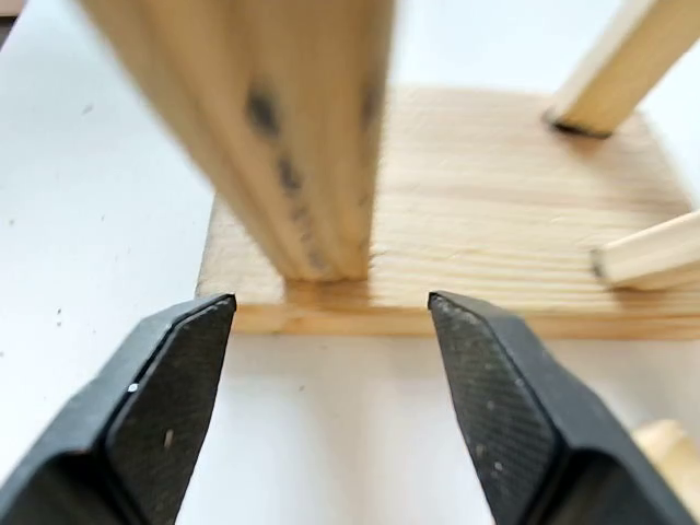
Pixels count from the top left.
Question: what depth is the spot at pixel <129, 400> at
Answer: 0.055 meters

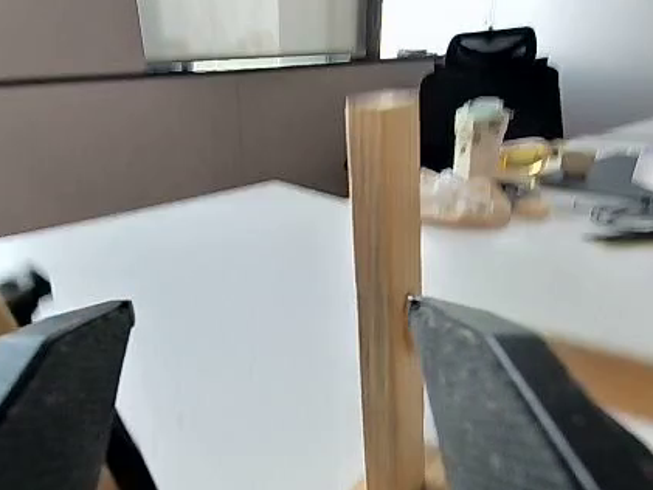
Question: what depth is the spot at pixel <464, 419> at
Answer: 0.077 meters

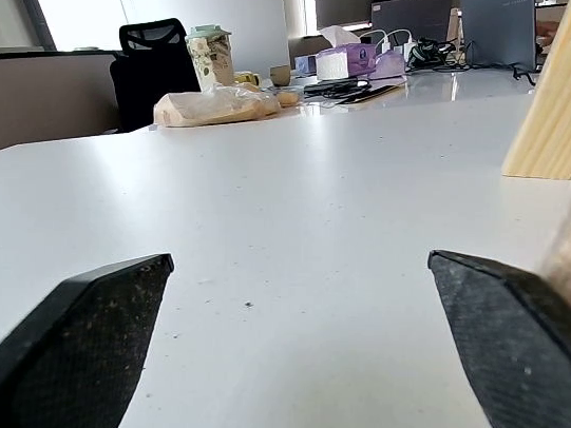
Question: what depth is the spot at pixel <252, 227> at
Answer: 0.202 meters

